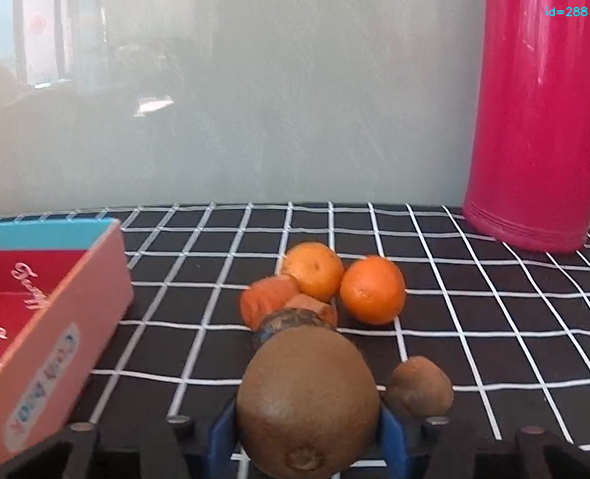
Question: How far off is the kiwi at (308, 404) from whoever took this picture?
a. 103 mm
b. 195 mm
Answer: a.

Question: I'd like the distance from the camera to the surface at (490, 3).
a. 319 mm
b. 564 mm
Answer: a.

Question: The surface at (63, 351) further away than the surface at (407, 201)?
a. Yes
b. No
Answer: b.

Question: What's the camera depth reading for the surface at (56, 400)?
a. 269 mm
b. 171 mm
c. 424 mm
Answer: b.

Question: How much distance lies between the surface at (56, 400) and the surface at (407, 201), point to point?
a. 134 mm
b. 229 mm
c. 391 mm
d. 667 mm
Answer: c.

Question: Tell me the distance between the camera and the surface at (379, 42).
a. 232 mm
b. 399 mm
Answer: b.

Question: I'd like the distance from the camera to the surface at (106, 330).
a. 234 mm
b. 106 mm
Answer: a.

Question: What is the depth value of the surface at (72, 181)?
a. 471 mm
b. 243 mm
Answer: a.

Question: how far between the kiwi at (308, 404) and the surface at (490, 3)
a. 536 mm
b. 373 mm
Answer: b.

